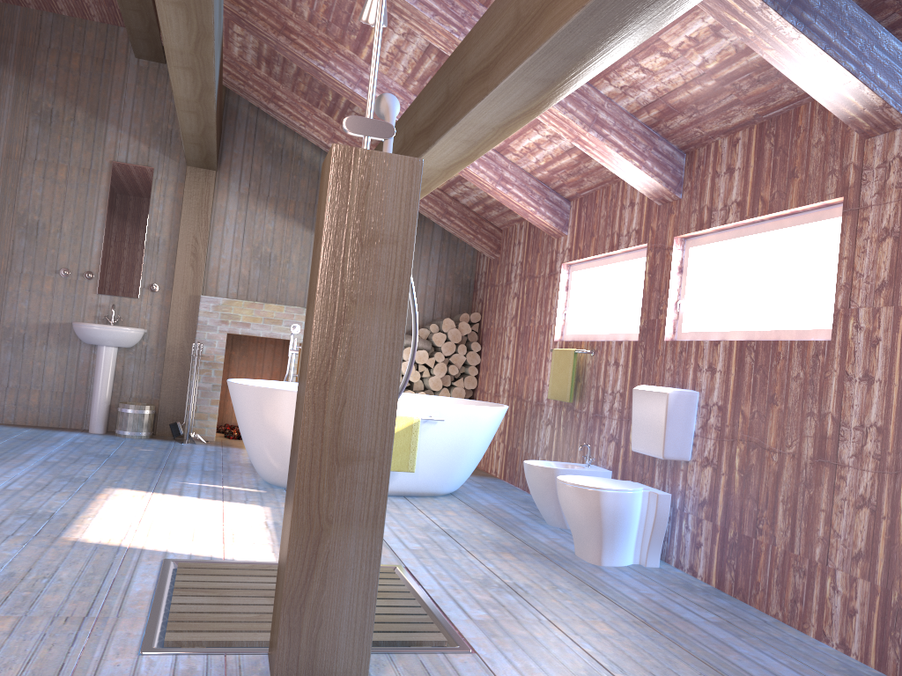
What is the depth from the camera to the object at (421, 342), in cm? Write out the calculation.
Opposite edges: (404, 340), (432, 346)
Actual size parallel to the image plane ≈ 27.6 cm
Size in pixels = √((432 - 404)² + (346 - 340)²) = 29 px
Focal length ≈ 780 px
Depth = focal length × actual size / size in pixels = 780 × 27.6 / 29 = 742.3 cm
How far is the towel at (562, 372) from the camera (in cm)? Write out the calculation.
Opposite edges: (565, 348), (560, 401)
Actual size parallel to the image plane ≈ 36.5 cm
Size in pixels = √((565 - 560)² + (401 - 348)²) = 53 px
Depth = focal length × actual size / size in pixels = 780 × 36.5 / 53 = 537.2 cm
